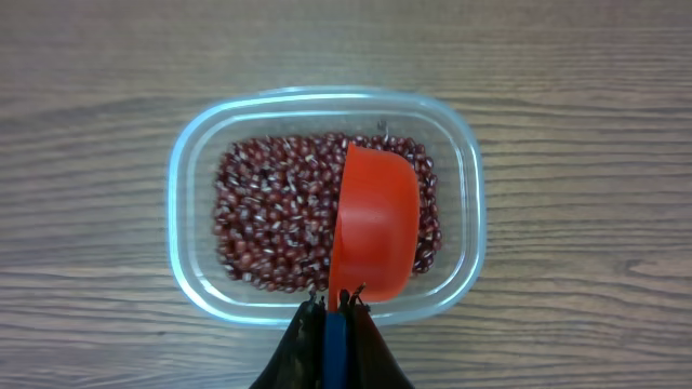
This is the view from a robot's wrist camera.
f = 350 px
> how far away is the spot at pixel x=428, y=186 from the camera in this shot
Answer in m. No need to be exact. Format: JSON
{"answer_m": 0.21}
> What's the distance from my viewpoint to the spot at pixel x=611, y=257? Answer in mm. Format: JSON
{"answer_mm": 251}
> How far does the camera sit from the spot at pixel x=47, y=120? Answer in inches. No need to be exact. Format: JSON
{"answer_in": 10}
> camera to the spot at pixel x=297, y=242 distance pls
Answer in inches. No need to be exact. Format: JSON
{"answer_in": 8}
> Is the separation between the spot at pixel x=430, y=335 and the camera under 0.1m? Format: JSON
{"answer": false}
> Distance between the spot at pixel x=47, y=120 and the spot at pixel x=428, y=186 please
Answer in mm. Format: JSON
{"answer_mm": 264}
